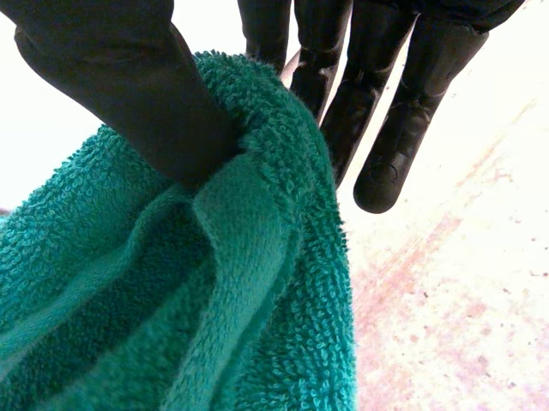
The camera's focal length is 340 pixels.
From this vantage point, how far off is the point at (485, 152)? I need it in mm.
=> It's roughly 644 mm from the lens.
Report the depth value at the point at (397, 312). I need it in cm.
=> The camera is 62.3 cm from the point at (397, 312).
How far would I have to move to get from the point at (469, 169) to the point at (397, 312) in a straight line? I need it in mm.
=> Somewhere around 306 mm.
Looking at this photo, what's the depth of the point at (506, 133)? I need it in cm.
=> Around 63.8 cm.
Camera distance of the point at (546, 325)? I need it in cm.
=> 52.3 cm or so.
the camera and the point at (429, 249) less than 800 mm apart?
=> yes
